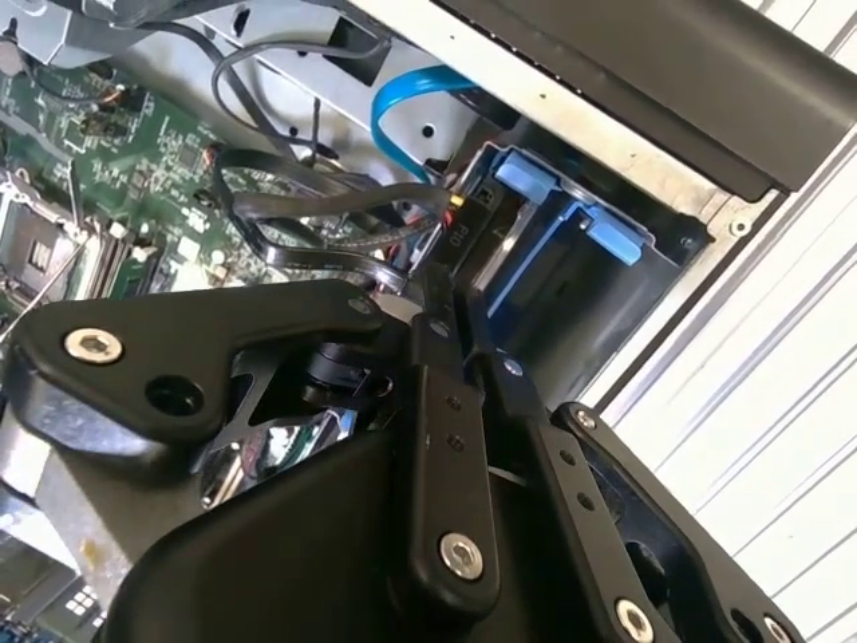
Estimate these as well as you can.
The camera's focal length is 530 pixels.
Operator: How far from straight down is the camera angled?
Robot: 23°
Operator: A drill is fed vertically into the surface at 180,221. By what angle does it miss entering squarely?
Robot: 2°
